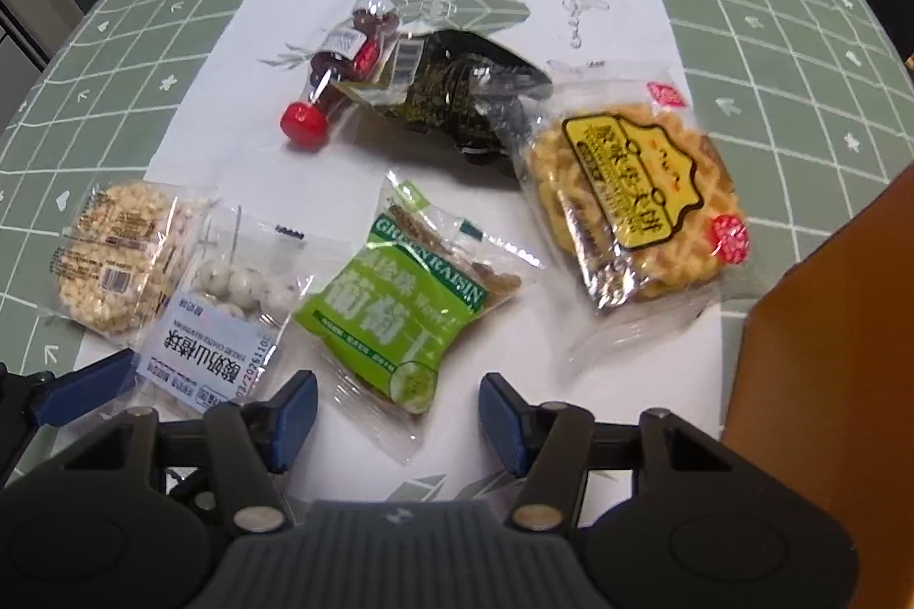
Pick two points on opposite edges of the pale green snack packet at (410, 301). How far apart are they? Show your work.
Real size ~ 8.0 cm
Edges: (344, 402), (465, 220)
Apparent size = sqrt((465 - 344)**2 + (402 - 220)**2) = 219 px
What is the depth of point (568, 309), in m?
0.170
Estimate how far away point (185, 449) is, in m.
0.081
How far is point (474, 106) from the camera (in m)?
0.184
